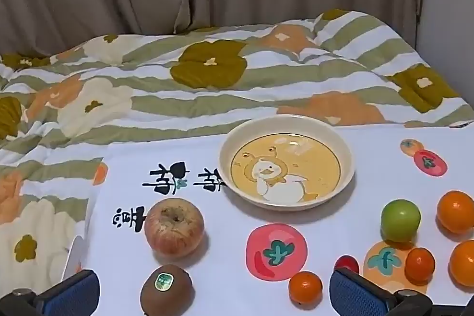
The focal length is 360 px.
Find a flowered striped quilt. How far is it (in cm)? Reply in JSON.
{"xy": [32, 125], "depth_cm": 102.6}
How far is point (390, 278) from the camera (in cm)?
37.3
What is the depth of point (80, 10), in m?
1.32
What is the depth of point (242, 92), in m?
1.01
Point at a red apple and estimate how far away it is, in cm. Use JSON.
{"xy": [173, 225], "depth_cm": 39.8}
